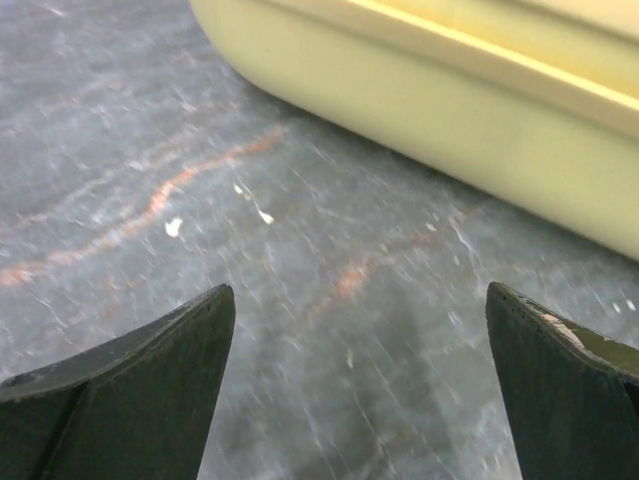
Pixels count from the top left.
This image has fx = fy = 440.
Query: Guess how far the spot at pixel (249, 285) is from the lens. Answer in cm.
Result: 21.3
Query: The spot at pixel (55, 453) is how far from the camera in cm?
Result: 6.7
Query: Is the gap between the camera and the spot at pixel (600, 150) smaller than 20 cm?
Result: Yes
